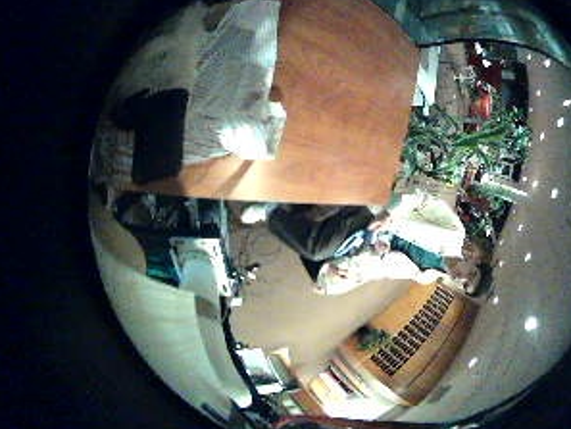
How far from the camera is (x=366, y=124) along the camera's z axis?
260 millimetres

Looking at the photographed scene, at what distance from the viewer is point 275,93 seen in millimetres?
207

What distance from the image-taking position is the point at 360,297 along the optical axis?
89.68 inches

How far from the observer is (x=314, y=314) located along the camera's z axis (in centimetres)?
198.6

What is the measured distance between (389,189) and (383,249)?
43.7cm

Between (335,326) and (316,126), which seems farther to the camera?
(335,326)

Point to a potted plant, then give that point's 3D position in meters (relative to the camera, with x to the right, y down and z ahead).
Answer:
(450, 154), at (0.810, -0.295, 0.357)

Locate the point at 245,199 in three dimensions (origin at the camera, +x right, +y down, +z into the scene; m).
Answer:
(-0.075, -0.027, 0.280)

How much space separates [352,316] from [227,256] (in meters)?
3.112

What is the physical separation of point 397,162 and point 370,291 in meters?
2.899

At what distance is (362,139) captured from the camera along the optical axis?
275 millimetres

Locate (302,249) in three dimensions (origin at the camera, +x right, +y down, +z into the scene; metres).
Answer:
(0.072, 0.157, 0.663)

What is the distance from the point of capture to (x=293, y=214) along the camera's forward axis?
790mm

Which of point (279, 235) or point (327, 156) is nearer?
point (327, 156)

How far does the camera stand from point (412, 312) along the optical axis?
2867mm

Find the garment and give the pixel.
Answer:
[229,77]

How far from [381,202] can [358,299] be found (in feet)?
8.854

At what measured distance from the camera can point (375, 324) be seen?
3.156 m

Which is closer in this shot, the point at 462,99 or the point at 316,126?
the point at 316,126
